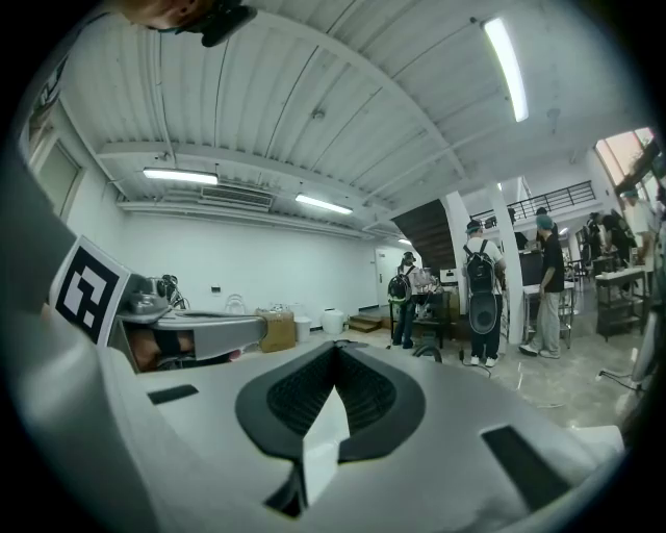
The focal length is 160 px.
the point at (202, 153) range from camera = 1.45m
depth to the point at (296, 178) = 2.24m
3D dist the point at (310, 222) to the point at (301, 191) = 0.86m
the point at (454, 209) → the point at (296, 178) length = 3.15m
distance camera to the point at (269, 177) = 2.39m
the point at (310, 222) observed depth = 3.62m
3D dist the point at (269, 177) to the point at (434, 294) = 3.33m
